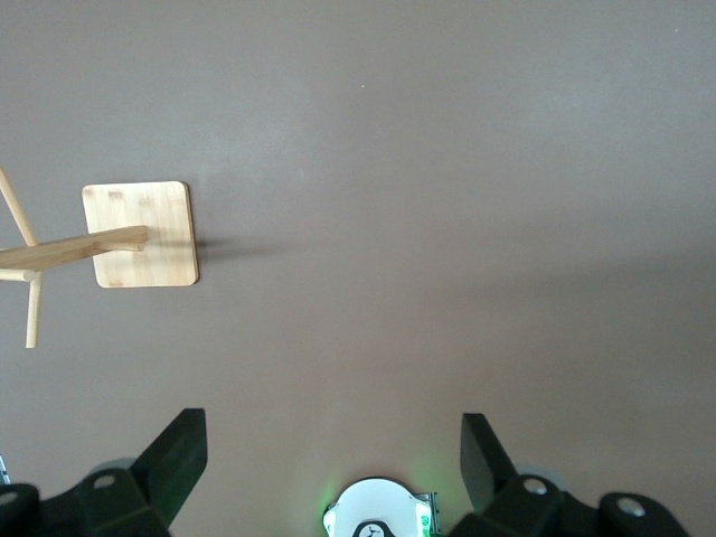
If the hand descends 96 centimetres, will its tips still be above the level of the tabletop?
No.
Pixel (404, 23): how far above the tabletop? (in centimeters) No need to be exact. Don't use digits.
Zero centimetres.
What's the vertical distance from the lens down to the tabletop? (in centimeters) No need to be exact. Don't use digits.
Sixty-six centimetres.
